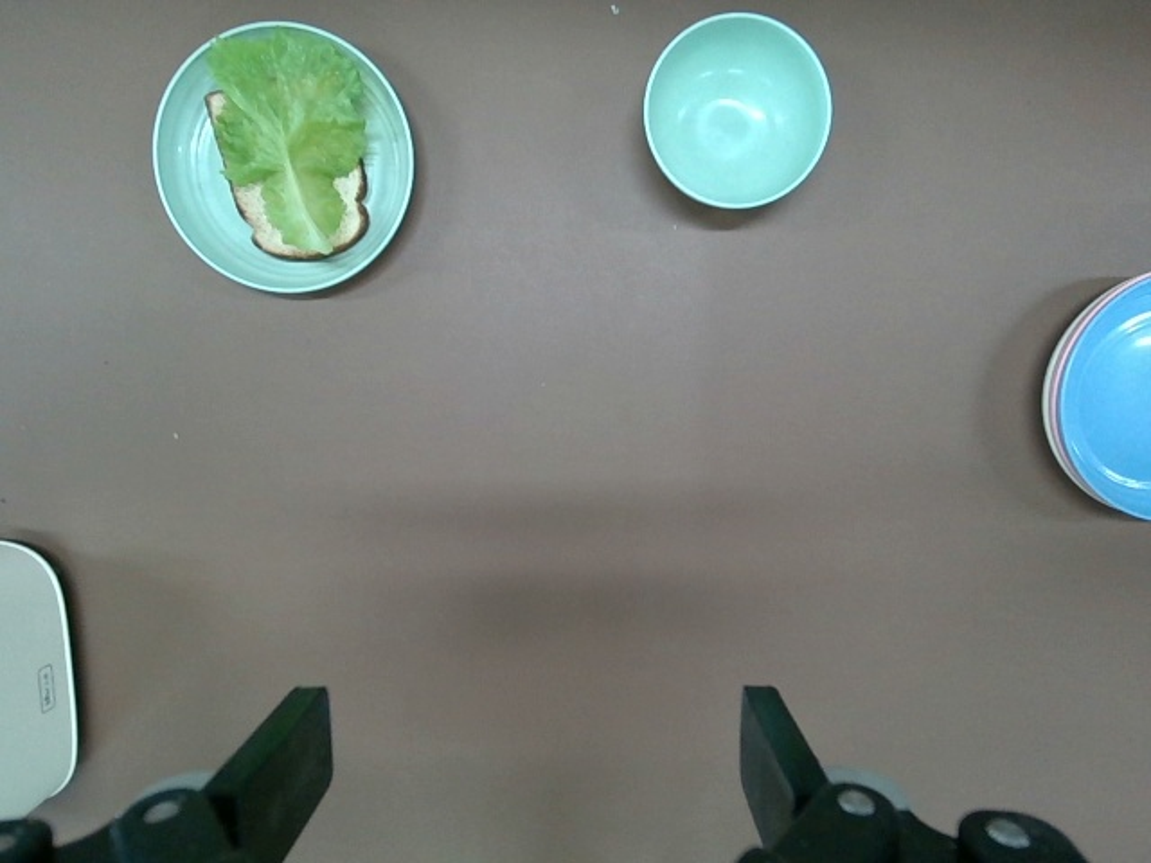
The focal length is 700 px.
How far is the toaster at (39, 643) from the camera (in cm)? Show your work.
Real size ≈ 20.4 cm
Edges: (39, 554), (39, 806)
Apparent size = 806 - 554 = 252 px
Depth = focal length * real size / apparent size = 700 * 20.4 / 252 = 56.7 cm
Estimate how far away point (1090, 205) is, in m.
0.548
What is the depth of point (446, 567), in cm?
58.8
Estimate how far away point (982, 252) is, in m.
0.554
